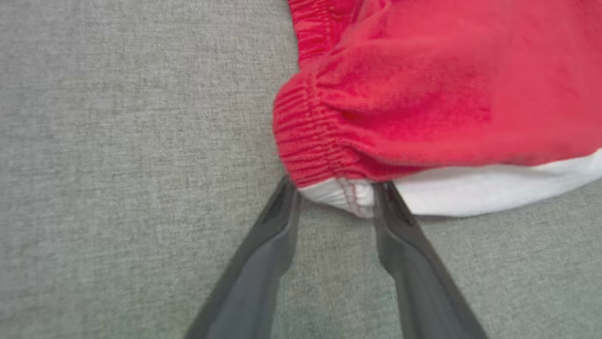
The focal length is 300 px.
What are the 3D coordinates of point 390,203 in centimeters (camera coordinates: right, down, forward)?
(2.8, 1.1, 9.2)

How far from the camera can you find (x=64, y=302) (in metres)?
0.092

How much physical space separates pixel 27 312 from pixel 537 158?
187 mm

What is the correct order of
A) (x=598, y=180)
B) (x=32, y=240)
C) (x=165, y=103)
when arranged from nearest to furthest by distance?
(x=32, y=240), (x=165, y=103), (x=598, y=180)

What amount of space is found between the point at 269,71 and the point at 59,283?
104 mm

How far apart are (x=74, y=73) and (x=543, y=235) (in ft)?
0.674

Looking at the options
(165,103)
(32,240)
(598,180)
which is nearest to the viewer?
(32,240)

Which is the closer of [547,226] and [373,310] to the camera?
[373,310]

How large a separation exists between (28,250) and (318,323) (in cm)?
9.3

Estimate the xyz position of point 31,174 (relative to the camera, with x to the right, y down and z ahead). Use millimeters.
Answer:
(-88, 2, 103)

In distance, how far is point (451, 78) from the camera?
0.101 meters

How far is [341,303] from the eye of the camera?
10.4 centimetres

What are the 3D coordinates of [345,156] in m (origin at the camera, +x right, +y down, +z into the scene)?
(0.014, -0.004, 0.091)

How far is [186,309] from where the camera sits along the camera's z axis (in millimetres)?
96

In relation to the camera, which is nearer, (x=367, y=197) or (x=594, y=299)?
(x=367, y=197)

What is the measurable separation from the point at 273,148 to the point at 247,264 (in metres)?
0.054

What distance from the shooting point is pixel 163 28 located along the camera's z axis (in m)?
0.132

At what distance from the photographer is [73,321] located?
9.1 centimetres

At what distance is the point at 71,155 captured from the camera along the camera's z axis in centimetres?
10.7

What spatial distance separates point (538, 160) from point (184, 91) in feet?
0.490

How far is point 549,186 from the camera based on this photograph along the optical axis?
125 millimetres

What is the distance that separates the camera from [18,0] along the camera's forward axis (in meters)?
0.129

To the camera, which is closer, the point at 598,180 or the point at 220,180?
the point at 220,180
